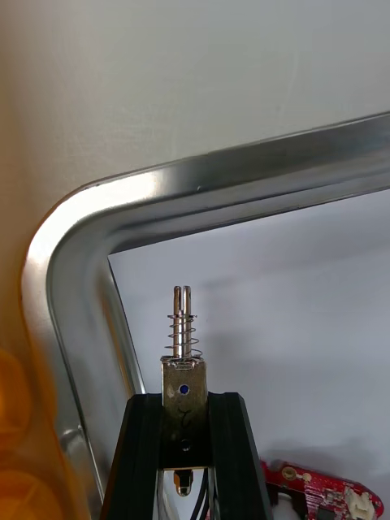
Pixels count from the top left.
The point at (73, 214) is 3.1 centimeters above the table.
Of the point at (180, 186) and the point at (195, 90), the point at (195, 90) is lower.
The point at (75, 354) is 2.3 centimeters above the table.
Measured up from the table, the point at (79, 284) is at 1.6 centimeters.
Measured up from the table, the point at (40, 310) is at 2.8 centimeters.
